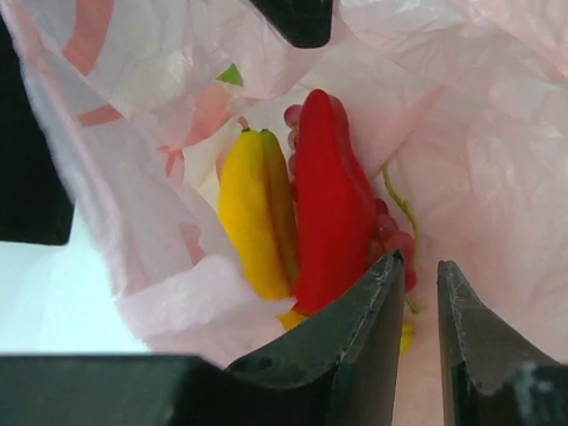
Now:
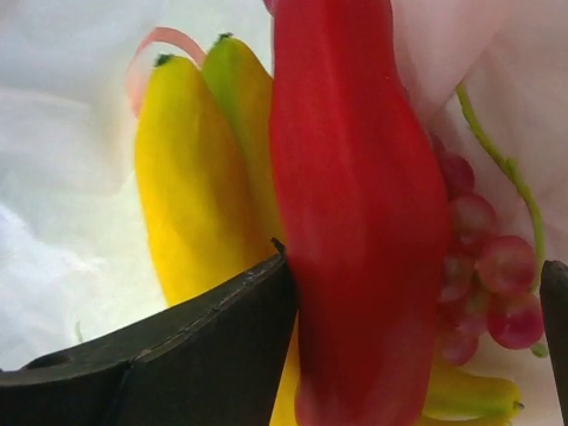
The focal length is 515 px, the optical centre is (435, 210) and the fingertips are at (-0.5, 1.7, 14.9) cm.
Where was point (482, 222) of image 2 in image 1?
[389, 226]
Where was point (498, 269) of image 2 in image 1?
[395, 246]
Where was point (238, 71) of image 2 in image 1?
[273, 145]
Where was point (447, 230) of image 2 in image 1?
[373, 228]
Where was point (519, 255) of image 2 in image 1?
[406, 240]
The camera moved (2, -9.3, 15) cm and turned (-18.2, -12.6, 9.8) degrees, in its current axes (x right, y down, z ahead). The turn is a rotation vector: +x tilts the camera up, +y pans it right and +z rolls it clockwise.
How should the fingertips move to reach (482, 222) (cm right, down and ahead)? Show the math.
In image 1: (389, 226)
Lens distortion: small
Corrected for the turn = (389, 226) rotated by (18.2, 12.6, -9.8) degrees = (493, 56)
Parallax in y = 56 - 222 = -166 px
Pixels from centre = 56 - 210 = -154 px
Depth = (focal length * move down - pixels from centre * move ahead) / parallax = (515 * (-9.3) - (-154) * 15) / (-166) = (-4789.5 - (-2310)) / (-166) = -2479.5 / (-166) = 14.9 cm
Right of the camera = (x - centre x) * depth / focal length = (482 - 435) * 14.9 / 515 = 1.4 cm
Down from the camera = (y - centre y) * depth / focal length = (222 - 210) * 14.9 / 515 = 0.3 cm
Offset = (right, down, depth) - fingertips = (1.4, 0.3, 14.9) - (-0.5, 1.7, 14.9) = (1.9, -1.4, 0.0) cm
Between the fingers? maybe
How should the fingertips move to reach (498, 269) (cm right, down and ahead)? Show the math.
In image 1: (395, 246)
Lens distortion: small
Corrected for the turn = (395, 246) rotated by (18.2, 12.6, -9.8) degrees = (502, 76)
Parallax in y = 76 - 269 = -193 px
Pixels from centre = 76 - 210 = -134 px
Depth = (focal length * move down - pixels from centre * move ahead) / parallax = (515 * (-9.3) - (-134) * 15) / (-193) = (-4789.5 - (-2010)) / (-193) = -2779.5 / (-193) = 14.4 cm
Right of the camera = (x - centre x) * depth / focal length = (498 - 435) * 14.4 / 515 = 1.8 cm
Down from the camera = (y - centre y) * depth / focal length = (269 - 210) * 14.4 / 515 = 1.6 cm
Offset = (right, down, depth) - fingertips = (1.8, 1.6, 14.4) - (-0.5, 1.7, 14.9) = (2.3, -0.1, -0.5) cm
Between the fingers? maybe
